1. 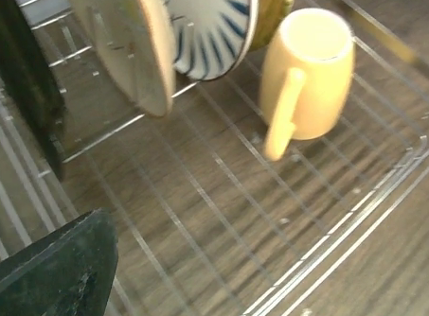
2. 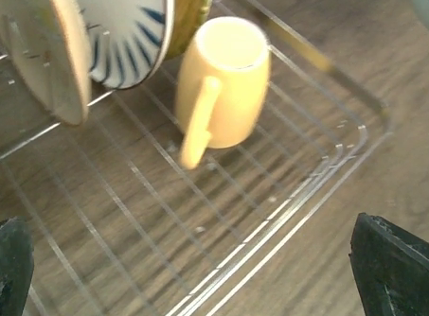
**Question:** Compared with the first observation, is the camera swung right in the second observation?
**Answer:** yes

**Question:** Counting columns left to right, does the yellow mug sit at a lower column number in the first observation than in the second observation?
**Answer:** no

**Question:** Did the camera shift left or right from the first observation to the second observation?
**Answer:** right

